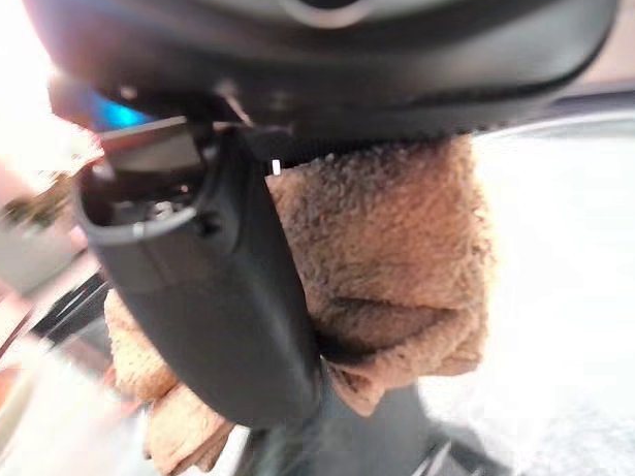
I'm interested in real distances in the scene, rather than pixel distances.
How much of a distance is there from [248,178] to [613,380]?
0.451ft

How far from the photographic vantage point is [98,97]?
0.05 metres

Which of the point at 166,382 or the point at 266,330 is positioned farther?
the point at 166,382

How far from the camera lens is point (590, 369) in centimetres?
11.1

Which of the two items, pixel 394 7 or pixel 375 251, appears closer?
pixel 394 7

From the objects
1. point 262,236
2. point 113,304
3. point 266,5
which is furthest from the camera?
point 113,304

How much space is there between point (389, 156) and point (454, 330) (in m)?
0.05

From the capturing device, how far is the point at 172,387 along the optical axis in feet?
0.33

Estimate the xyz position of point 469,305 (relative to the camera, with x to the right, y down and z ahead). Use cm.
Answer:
(3.8, 1.7, 7.9)

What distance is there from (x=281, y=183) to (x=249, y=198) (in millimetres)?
23

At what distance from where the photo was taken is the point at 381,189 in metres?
0.08

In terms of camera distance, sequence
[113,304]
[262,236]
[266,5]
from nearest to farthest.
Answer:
[266,5], [262,236], [113,304]

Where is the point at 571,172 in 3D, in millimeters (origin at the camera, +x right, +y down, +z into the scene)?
(173, -44, 215)

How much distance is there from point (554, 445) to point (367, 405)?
6.7 centimetres

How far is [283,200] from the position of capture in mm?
84

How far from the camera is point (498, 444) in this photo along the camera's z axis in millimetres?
105

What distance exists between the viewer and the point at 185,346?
0.07 metres

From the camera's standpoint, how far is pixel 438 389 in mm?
123

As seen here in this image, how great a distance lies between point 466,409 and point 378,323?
0.07 meters

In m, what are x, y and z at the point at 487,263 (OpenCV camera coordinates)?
(0.042, 0.006, 0.077)

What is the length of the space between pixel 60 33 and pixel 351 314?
77mm

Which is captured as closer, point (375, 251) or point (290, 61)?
point (290, 61)

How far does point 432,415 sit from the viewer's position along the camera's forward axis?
0.386 ft
